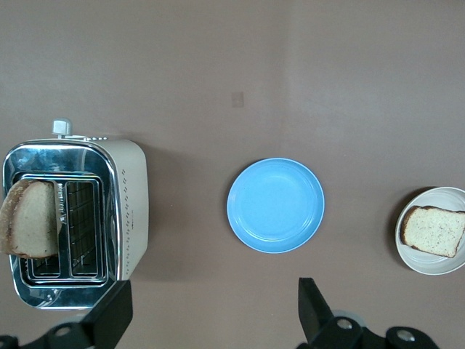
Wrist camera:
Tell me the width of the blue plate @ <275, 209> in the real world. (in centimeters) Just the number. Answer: 19.8
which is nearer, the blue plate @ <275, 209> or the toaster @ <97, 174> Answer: toaster
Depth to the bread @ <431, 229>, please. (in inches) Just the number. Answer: 23.7
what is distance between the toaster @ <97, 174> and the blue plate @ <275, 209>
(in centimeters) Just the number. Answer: 34.5
